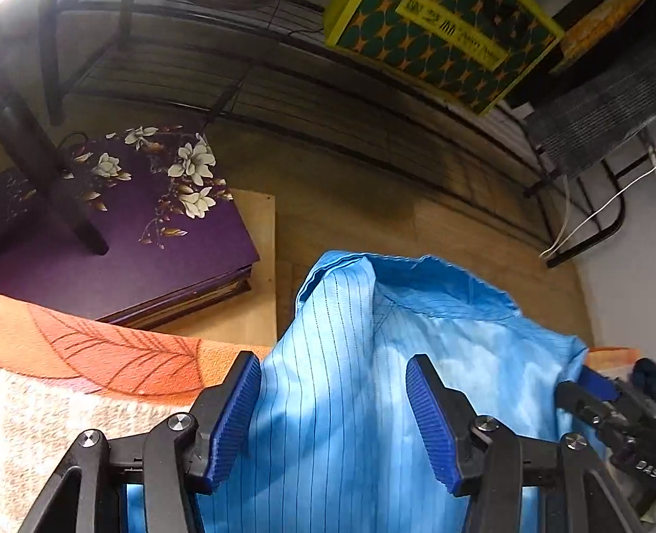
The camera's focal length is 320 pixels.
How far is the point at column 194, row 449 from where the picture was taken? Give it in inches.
2.6 inches

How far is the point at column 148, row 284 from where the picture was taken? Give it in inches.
9.7 inches

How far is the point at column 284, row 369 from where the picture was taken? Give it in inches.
4.7 inches

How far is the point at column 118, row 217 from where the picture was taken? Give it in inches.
10.0 inches

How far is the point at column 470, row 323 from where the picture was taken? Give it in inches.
7.6 inches

